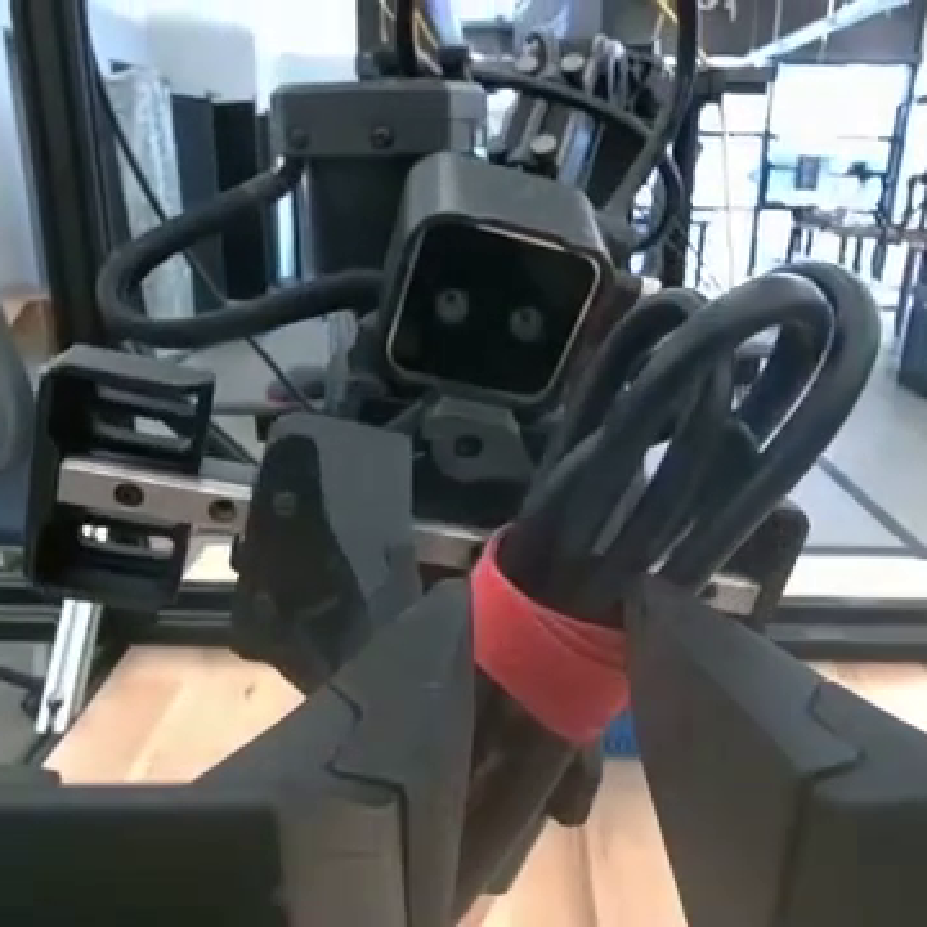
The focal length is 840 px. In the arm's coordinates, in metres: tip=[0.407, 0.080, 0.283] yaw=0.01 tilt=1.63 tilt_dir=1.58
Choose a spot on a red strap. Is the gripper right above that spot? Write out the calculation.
Red strap: at (560, 663)
Going straight down, the gripper lands at: (558, 665)
Gap right in the picture ≈ 0.000 m
Gap up in the picture ≈ 0.000 m
Picture right, in the arm's axes = (cos(yaw), sin(yaw)) = (cos(0.01), sin(0.01)) = (1.000, 0.010)
Picture up, in the arm's axes = (-sin(yaw), cos(yaw)) = (-0.010, 1.000)
Move = gap right * picture right + gap up * picture up = 0.000 * (1.000, 0.010) + 0.000 * (-0.010, 1.000) = (0.000, 0.000) m
New position = tip + move = (0.407, 0.080) + (0.000, 0.000) = (0.407, 0.080) m
Length of the move = sqrt(0.000^2 + 0.000^2) = 0.000 m
Lined up (within 0.02 m)? 0.000 < 0.02, so yes
